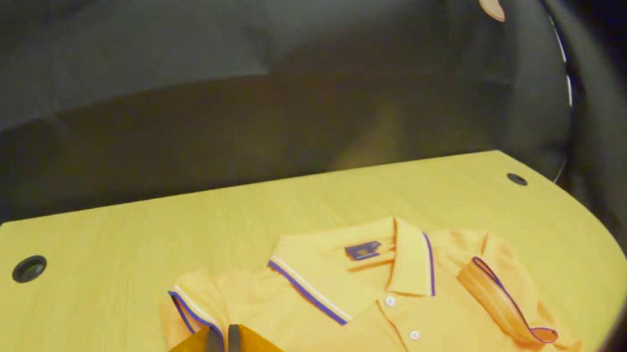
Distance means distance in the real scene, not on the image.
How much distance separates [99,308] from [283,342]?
0.594 ft

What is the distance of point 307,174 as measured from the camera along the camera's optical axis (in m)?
0.48

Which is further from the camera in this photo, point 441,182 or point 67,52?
point 441,182

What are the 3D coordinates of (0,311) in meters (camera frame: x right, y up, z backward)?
(-0.326, -0.168, -0.127)

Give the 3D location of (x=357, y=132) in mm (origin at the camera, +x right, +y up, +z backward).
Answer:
(77, 84, -478)

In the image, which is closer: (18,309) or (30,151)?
(18,309)

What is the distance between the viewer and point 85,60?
10.38 inches

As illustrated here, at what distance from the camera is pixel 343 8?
1.221 ft

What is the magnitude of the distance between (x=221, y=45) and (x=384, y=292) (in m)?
0.38

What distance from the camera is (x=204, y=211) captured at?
359mm

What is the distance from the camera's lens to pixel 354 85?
436 millimetres

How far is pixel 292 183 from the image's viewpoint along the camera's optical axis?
17.61 inches

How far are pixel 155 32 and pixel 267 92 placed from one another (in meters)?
0.18

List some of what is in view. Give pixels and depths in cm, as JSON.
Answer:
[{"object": "wooden table", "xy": [80, 323], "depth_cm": 16.2}, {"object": "orange polo shirt", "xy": [409, 349], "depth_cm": 18.8}]

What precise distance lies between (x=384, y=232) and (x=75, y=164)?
0.45 m

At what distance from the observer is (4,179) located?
0.26 metres

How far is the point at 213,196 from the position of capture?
39.6 centimetres

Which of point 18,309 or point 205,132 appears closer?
point 18,309
